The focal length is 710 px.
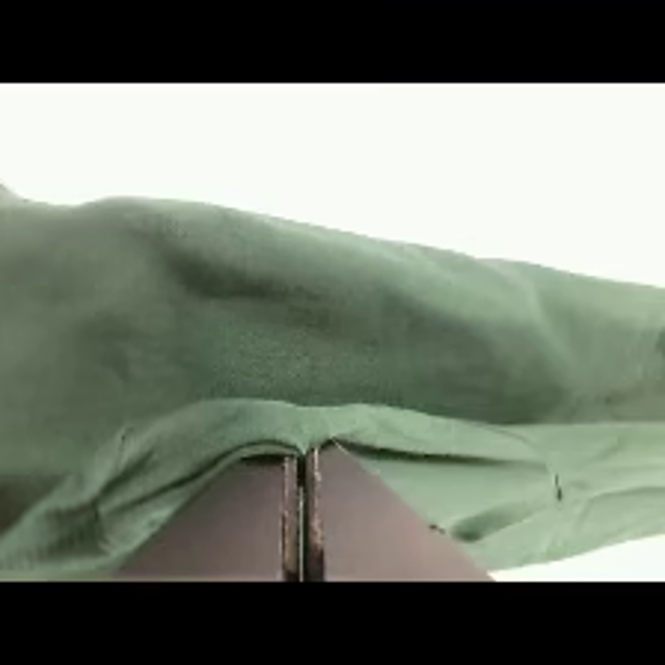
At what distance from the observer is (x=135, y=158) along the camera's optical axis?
20.8cm

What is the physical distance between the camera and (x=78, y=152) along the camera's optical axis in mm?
199

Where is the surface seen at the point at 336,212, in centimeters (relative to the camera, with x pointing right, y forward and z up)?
(1.0, 25.3, 4.7)

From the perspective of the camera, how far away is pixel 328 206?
0.820ft

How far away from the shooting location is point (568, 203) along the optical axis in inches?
12.40

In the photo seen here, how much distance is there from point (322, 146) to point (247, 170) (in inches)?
1.11

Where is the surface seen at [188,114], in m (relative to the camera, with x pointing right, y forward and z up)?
(-0.036, 0.210, 0.068)

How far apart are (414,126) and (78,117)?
11.8 centimetres

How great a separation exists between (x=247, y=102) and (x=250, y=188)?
2.7 cm

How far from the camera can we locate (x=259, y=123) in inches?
8.80

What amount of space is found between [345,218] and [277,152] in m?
0.038

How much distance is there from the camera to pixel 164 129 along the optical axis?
0.209 meters

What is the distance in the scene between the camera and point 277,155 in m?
0.232

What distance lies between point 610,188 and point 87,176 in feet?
0.775

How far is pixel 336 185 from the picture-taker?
0.248 m

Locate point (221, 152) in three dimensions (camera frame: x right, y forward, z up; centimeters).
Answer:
(-2.8, 22.1, 5.9)

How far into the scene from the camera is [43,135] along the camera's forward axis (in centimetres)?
19.3

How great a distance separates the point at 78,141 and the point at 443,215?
143 millimetres
